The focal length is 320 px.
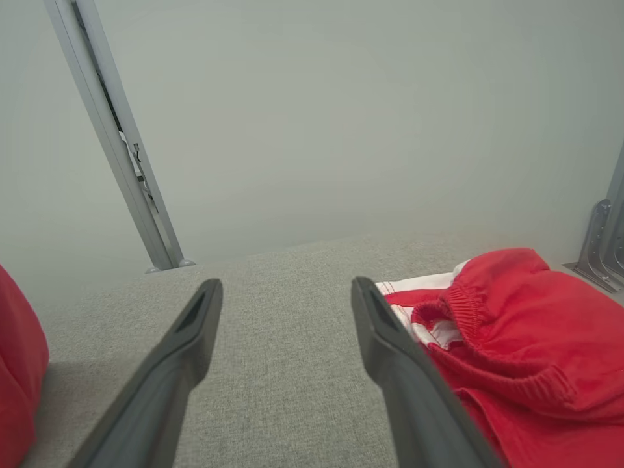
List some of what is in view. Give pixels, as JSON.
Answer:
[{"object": "shorts", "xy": [550, 351]}]

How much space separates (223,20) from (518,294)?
59.5cm

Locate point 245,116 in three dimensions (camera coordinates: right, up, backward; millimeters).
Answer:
(-129, 224, -619)

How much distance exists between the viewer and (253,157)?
0.65 metres

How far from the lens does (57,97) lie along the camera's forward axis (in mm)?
550

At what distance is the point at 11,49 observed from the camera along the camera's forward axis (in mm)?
508

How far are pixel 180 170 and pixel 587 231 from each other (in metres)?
0.94

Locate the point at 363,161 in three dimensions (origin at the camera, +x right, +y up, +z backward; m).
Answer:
(0.102, 0.147, -0.679)

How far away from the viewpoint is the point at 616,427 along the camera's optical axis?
160mm

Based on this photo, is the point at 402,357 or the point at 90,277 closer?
the point at 402,357

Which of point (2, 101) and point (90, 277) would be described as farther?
point (90, 277)

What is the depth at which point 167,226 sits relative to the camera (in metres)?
0.69

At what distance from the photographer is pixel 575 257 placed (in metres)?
0.84

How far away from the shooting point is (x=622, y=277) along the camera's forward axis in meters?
0.77

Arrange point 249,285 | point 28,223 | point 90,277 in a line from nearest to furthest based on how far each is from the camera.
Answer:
point 249,285
point 28,223
point 90,277

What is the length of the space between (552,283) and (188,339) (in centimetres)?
27.1

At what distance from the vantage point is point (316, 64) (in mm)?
599

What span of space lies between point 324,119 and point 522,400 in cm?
57.1
